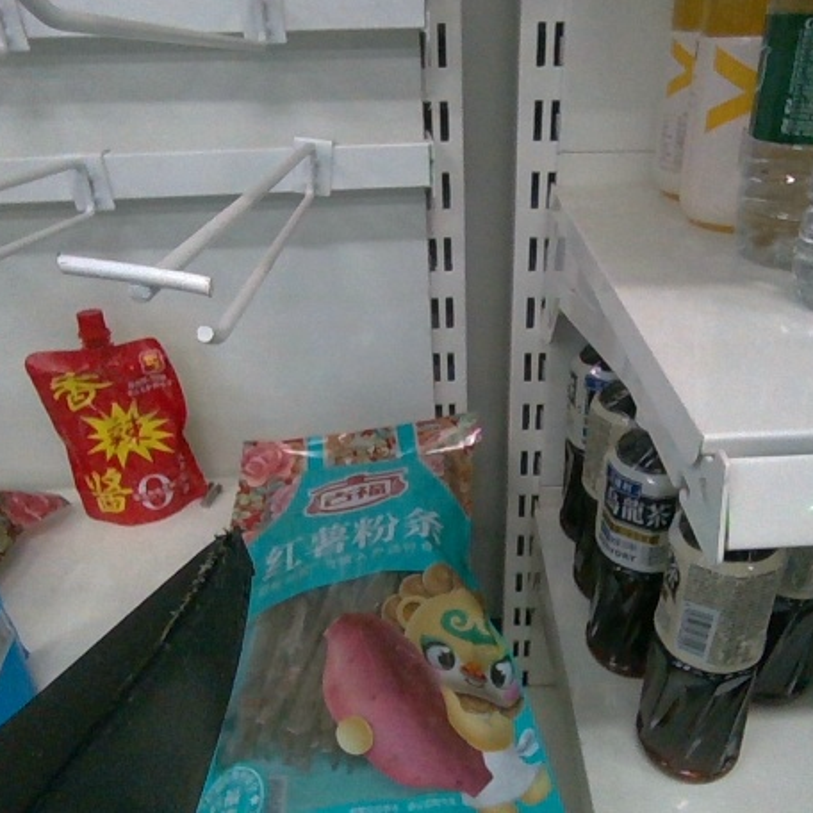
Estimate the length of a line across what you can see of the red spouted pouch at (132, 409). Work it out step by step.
Physical span ≈ 9.1 cm
Opposite edges: (63, 439), (180, 390)
Span in pixels = √((180 − 63)² + (439 − 390)²) = 127 px
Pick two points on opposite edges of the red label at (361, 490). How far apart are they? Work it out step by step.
Physical span ≈ 7.4 cm
Opposite edges: (309, 504), (406, 479)
Span in pixels = √((406 − 309)² + (504 − 479)²) = 100 px
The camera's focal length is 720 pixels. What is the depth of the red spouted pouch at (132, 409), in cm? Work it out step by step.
Depth = focal length × physical span ÷ span in pixels = 720 × 9.1 ÷ 127 = 51.6 cm
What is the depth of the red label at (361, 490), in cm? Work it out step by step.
Depth = focal length × physical span ÷ span in pixels = 720 × 7.4 ÷ 100 = 53.3 cm
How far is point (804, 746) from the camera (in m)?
0.453
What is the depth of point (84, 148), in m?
0.475
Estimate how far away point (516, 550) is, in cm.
69.4
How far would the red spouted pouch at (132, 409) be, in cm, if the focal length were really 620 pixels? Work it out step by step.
Depth = focal length × physical span ÷ span in pixels = 620 × 9.1 ÷ 127 = 44.4 cm
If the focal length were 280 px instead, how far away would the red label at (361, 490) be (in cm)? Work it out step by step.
Depth = focal length × physical span ÷ span in pixels = 280 × 7.4 ÷ 100 = 20.7 cm
